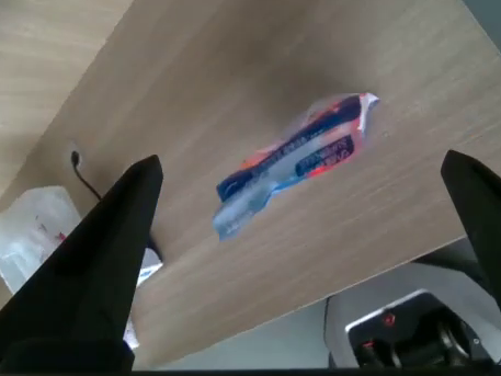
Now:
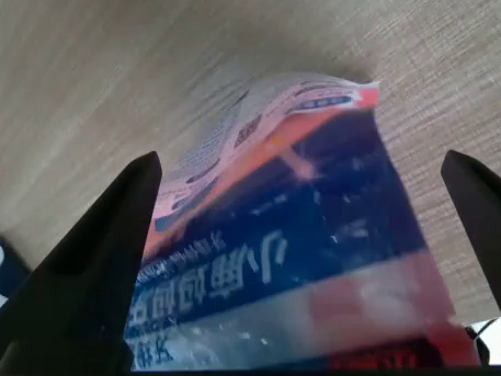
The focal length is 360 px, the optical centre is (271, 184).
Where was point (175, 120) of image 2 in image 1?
[266, 123]
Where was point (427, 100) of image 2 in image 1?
[405, 109]
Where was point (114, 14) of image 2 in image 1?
[239, 66]
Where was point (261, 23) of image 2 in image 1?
[319, 70]
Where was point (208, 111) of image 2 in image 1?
[286, 117]
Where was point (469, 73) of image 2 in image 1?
[426, 95]
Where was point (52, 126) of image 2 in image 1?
[188, 129]
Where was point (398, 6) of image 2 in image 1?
[389, 62]
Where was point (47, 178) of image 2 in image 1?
[178, 162]
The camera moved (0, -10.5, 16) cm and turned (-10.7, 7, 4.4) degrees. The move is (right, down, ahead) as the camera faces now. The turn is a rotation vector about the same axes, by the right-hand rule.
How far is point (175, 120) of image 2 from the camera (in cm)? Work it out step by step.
Match in image 1: (266, 123)
Lens distortion: small
Corrected for the turn = (266, 123) rotated by (10.7, -7, -4.4) degrees = (213, 52)
Shift in y = 52 - 120 = -68 px
Pixels from centre = 52 - 184 = -132 px
Depth = (focal length * move down - pixels from centre * move ahead) / shift = (360 * (-10.5) - (-132) * 16) / (-68) = (-3780 - (-2112)) / (-68) = -1668 / (-68) = 24.5 cm
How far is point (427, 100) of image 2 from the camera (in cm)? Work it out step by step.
Match in image 1: (405, 109)
Lens distortion: small
Corrected for the turn = (405, 109) rotated by (10.7, -7, -4.4) degrees = (354, 31)
Shift in x = 354 - 427 = -73 px
Pixels from centre = 354 - 271 = 83 px
Depth = (focal length * move right - pixels from centre * move ahead) / shift = (360 * 0 - 83 * 16) / (-73) = (0 - 1328) / (-73) = -1328 / (-73) = 18.2 cm
